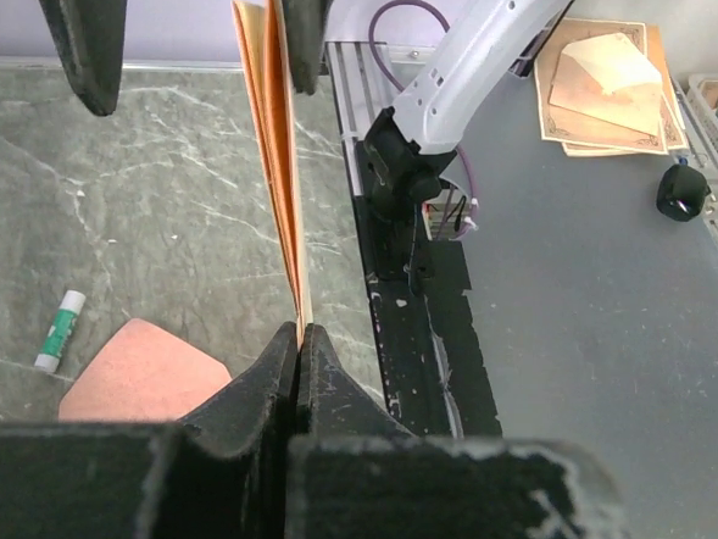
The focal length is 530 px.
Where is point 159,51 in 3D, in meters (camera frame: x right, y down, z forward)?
(-0.283, -0.307, 0.724)

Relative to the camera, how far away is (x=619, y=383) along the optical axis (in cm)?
61.8

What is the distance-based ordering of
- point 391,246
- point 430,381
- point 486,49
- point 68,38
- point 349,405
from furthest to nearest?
1. point 391,246
2. point 430,381
3. point 486,49
4. point 68,38
5. point 349,405

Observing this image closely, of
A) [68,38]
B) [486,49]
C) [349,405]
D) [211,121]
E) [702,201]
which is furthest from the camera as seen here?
[702,201]

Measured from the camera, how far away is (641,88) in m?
0.83

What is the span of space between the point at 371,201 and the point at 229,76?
0.904 feet

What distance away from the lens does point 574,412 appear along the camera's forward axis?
588mm

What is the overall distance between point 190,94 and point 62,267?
0.940 ft

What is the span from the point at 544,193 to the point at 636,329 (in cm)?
20.8

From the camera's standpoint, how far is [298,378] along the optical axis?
103 mm

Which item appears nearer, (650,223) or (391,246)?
(391,246)

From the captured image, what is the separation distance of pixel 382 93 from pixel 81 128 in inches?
15.86

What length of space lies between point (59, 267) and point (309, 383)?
544 millimetres

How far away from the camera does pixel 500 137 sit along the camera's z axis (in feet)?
2.48

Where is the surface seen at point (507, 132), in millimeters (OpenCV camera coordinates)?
(211, -196, 766)

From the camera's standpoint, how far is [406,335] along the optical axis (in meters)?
0.59

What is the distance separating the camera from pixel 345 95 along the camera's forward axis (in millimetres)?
737

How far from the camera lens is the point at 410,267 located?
24.30 inches

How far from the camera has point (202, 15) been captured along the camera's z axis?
0.69 metres

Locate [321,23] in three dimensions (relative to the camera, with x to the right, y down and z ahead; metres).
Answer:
(-0.009, -0.057, 0.121)

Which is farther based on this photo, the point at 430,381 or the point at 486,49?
the point at 430,381

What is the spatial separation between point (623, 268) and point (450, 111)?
360mm
